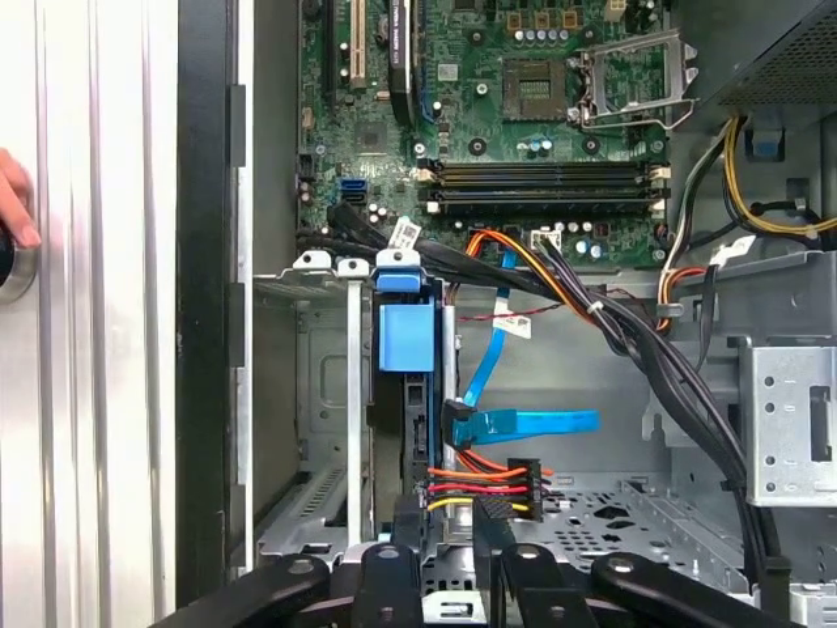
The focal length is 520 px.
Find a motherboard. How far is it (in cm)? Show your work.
Location: (442, 105)
Edges: (300, 134), (666, 134)
Span in the image = 666 − 300 = 366 px
Real span ≈ 24.4 cm
Depth = focal length × real span ÷ span in the image = 520 × 24.4 ÷ 366 = 34.7 cm
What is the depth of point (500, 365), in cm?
36.2
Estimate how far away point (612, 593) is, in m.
0.103
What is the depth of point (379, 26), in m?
0.345
